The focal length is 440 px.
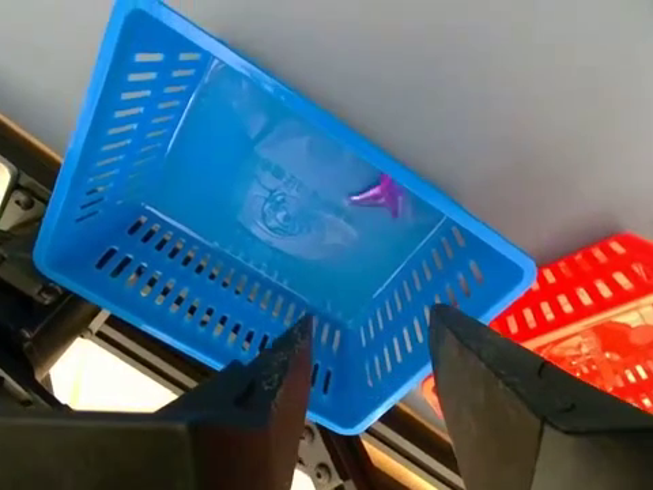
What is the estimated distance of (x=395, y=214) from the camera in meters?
0.206

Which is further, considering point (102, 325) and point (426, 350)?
point (102, 325)

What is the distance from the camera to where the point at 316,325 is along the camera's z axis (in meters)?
0.233

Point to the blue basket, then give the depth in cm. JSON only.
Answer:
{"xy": [139, 204], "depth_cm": 20.9}

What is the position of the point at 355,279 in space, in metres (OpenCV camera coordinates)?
(0.015, 0.018, 0.225)

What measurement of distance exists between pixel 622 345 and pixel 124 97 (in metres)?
0.255

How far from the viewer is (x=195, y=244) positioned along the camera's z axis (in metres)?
0.219

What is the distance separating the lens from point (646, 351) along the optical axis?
0.735 ft

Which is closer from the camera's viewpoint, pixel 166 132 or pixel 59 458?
pixel 59 458

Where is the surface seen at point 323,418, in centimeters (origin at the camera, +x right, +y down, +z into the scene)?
(-0.2, 7.8, 19.6)

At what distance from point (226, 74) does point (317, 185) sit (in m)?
0.061

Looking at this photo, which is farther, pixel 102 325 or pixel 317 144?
pixel 102 325

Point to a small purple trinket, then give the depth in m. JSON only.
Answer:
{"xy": [377, 195], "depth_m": 0.202}

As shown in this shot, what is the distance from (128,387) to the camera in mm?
264

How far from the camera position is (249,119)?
0.624 ft

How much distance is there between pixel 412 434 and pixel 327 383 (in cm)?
9.2

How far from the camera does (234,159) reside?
19.9cm

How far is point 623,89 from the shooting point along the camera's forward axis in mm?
174

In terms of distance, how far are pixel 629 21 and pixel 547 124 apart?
43 mm
